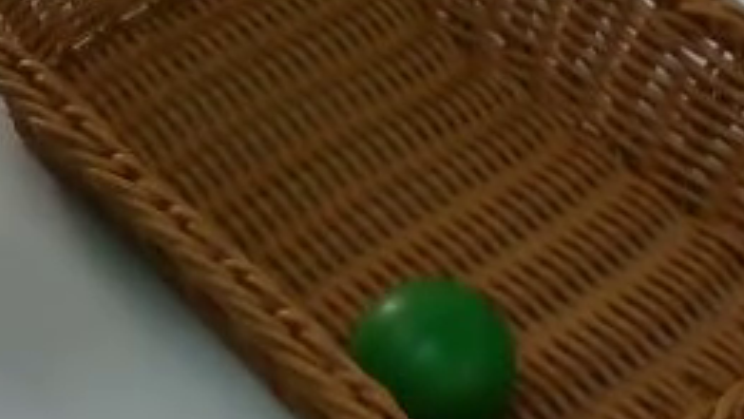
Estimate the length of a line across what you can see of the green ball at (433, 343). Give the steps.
Real size ~ 4.3 cm
Edges: (386, 296), (507, 417)
Apparent size = sqrt((507 - 386)**2 + (417 - 296)**2) = 171 px
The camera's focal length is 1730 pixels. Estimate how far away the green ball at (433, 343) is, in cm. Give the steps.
Depth = focal length * real size / apparent size = 1730 * 4.3 / 171 = 43.5 cm
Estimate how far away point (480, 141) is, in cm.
53.8
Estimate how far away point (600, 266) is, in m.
0.499
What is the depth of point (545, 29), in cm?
54.1
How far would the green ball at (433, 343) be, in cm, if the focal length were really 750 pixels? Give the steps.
Depth = focal length * real size / apparent size = 750 * 4.3 / 171 = 18.9 cm
